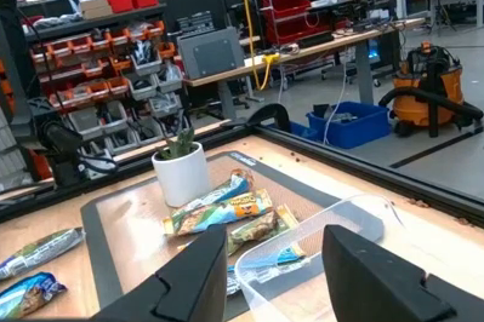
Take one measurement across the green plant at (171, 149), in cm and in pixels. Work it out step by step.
Real size ≈ 5.5 cm
Edge pixels: (159, 155), (192, 139)
Size in the image = √((192 − 159)² + (155 − 139)²) = 37 px
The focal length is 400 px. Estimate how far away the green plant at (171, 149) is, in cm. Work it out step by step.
Distance from the camera = focal length × real size ÷ size in the image = 400 × 5.5 ÷ 37 = 59.5 cm
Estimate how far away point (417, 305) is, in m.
0.063
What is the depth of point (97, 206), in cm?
63.5
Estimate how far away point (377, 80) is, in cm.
373.2
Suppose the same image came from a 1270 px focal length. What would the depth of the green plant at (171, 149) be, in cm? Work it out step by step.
Distance from the camera = focal length × real size ÷ size in the image = 1270 × 5.5 ÷ 37 = 188.8 cm
